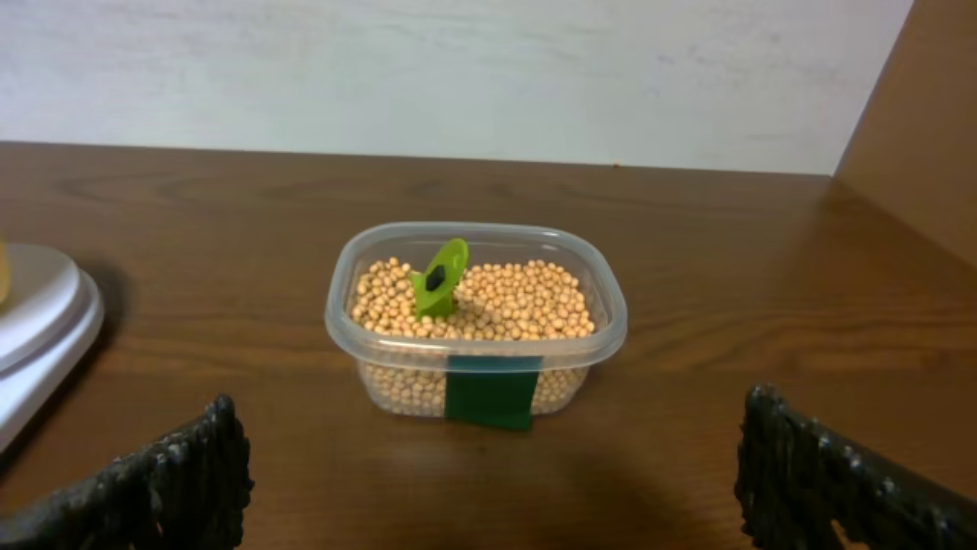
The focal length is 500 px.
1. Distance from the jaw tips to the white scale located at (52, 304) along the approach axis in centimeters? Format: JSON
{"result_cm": 17.7}
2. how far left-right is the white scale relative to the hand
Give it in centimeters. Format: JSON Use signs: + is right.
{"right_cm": -25.1}
